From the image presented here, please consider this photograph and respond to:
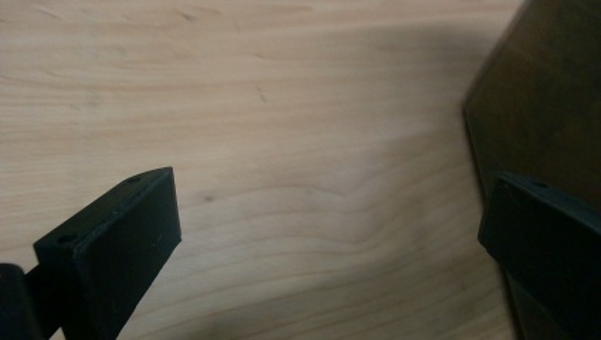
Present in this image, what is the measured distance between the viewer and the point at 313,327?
123mm

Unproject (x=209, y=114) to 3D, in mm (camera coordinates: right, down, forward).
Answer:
(-51, -32, 172)

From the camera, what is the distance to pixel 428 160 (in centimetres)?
17.5

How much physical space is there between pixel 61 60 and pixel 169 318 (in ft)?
0.534

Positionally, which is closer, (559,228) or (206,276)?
(559,228)

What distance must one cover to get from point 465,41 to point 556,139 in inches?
6.57

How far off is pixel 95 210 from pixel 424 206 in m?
0.143

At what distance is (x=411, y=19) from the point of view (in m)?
0.254

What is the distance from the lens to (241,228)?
0.459 ft

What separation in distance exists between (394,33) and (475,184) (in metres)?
0.136

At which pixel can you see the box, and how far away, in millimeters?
(545,91), 126 millimeters

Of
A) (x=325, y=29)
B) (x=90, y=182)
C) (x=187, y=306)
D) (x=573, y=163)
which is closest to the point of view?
(x=573, y=163)

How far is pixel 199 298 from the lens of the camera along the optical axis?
123 mm

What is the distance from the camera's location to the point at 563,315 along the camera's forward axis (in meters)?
0.066

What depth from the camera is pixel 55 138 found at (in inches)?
5.97

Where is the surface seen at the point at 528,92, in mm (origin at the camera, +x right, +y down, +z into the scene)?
(105, -36, 140)

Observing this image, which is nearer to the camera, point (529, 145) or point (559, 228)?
point (559, 228)

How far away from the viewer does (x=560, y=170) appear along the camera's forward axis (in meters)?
0.108
